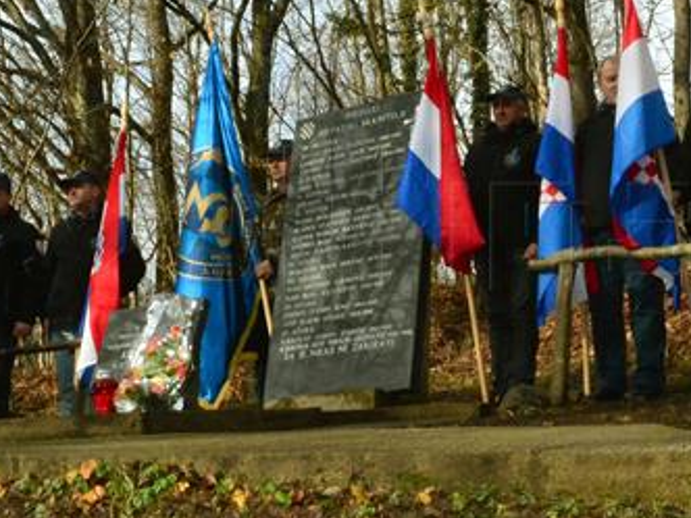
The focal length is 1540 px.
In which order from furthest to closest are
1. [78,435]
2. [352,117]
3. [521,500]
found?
[352,117], [78,435], [521,500]

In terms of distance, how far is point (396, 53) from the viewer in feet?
73.5

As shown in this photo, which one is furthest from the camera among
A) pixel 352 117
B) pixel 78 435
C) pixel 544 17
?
pixel 544 17

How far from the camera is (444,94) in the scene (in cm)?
982

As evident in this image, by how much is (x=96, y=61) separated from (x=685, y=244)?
346 inches

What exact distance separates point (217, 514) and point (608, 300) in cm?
410

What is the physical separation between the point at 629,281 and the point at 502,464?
3912mm

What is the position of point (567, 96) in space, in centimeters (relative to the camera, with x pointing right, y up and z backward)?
(139, 102, -958)

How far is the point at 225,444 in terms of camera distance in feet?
22.4

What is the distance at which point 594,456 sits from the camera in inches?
219

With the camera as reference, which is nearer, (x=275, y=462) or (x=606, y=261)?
(x=275, y=462)

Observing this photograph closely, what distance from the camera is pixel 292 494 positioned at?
20.2 ft

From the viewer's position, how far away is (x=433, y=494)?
19.2 feet

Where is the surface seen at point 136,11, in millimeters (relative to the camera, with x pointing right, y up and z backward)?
(-2879, 3412, -21148)

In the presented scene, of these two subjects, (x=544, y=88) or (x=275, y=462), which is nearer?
(x=275, y=462)

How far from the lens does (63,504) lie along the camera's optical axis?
262 inches

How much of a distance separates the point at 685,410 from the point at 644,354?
675 millimetres

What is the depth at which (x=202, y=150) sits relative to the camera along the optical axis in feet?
35.9

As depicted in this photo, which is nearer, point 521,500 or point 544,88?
point 521,500

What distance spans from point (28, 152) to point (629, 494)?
43.2 ft

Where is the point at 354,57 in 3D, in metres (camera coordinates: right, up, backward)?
(0.16, 3.53, -26.82)

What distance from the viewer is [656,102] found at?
8.89 m

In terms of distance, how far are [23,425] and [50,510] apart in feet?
8.93
